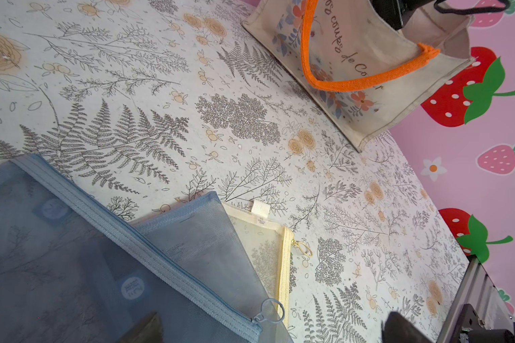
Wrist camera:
Someone sharing the camera's viewpoint is told to glance toward the small round label at pixel column 133, row 287. With 12 o'clock straight ahead, should they glance nearer 3 o'clock or 9 o'clock?
Answer: 9 o'clock
Hauling the orange handle at pixel column 362, row 83 over to the small round label at pixel column 133, row 287, which side of the orange handle at pixel column 362, row 83 is the trailing side, right or left?
Answer: right
Suppose the small round label at pixel column 133, row 287 and the orange handle at pixel column 362, row 83 were shifted, keeping their distances from the camera, so it looked straight through both. Which would be in front, the small round label at pixel column 133, row 287 or the orange handle at pixel column 362, row 83?
Answer: the small round label
Would the test x > width / 2 evaluate to true for the orange handle at pixel column 362, row 83?
Answer: yes
